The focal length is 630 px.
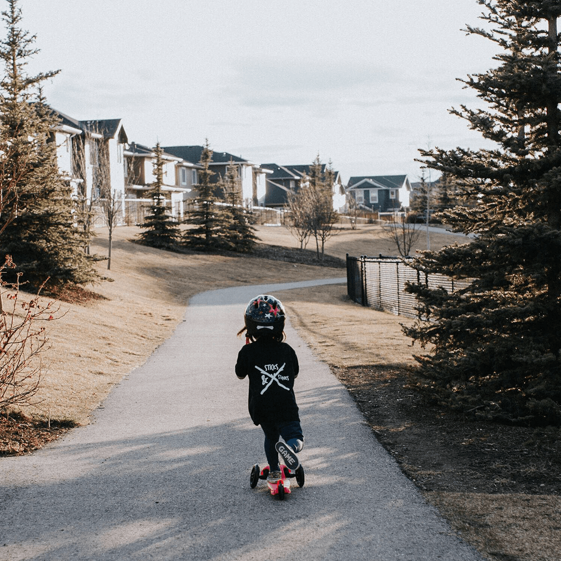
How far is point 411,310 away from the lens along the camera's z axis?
20250mm

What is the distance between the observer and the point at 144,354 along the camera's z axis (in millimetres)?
13383

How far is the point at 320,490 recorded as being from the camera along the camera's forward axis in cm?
506

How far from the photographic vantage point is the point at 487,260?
7375 millimetres

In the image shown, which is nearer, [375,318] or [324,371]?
[324,371]

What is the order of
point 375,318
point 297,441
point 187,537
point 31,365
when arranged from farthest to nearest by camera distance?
point 375,318 → point 31,365 → point 297,441 → point 187,537

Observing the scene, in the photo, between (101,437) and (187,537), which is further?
(101,437)

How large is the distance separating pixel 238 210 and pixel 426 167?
43.4 m

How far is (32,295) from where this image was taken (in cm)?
1814

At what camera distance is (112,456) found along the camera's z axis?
6152 millimetres

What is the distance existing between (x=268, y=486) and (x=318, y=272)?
127 feet

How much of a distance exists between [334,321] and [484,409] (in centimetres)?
1121

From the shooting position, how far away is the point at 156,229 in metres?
45.3

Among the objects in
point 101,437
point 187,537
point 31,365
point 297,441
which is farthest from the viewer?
point 31,365

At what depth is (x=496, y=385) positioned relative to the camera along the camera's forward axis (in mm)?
7172

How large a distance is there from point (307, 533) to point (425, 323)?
4.66 meters

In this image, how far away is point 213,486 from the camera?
5191 mm

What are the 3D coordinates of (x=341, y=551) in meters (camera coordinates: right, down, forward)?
(0.38, 1.69, 3.91)

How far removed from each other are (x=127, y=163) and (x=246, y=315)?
167 ft

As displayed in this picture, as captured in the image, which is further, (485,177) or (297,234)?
(297,234)

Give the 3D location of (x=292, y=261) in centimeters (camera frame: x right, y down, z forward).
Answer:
(94, -150, 4847)

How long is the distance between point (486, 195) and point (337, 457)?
146 inches

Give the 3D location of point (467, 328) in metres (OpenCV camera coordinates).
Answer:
(2.16, 0.55, 7.24)
